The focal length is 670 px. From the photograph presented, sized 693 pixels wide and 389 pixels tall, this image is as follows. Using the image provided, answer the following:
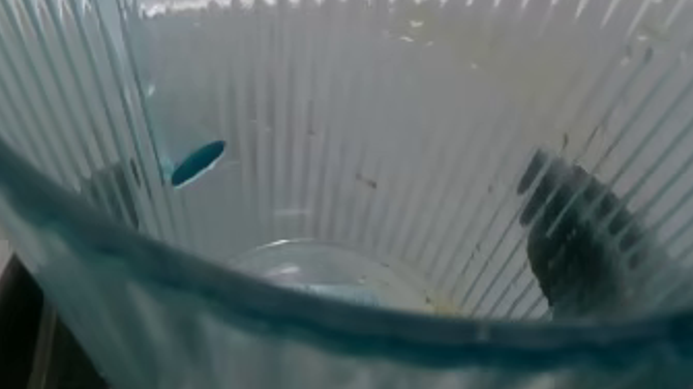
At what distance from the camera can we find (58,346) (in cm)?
7.9

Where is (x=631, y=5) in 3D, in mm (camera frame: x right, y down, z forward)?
(44, -30, 110)

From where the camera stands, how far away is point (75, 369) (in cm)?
8.2

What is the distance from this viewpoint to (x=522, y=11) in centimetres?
12.5

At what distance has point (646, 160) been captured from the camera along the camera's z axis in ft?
0.353

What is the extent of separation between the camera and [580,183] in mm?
119

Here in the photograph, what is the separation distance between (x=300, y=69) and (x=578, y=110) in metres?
0.056

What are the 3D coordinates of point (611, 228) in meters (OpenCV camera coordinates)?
(0.042, 0.006, 0.111)

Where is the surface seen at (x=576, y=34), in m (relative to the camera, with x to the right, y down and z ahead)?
(0.039, -0.027, 0.119)

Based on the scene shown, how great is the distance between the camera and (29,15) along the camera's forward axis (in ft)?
0.291

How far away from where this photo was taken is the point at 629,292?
0.103 metres

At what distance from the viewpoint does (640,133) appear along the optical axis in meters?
0.110

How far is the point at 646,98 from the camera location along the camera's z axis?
0.109 m
